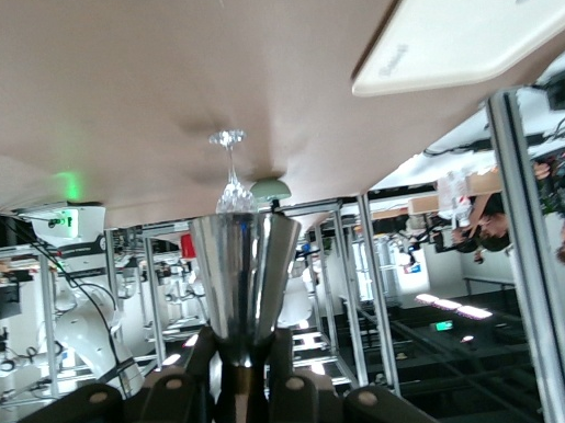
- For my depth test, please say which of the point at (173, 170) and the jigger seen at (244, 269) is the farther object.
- the point at (173, 170)
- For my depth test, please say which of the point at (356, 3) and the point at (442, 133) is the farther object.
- the point at (442, 133)
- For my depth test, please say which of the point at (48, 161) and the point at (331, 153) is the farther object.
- the point at (331, 153)
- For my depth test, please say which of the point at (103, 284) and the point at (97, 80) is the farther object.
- the point at (103, 284)
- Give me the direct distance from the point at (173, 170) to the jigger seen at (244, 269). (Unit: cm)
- 86.2 centimetres
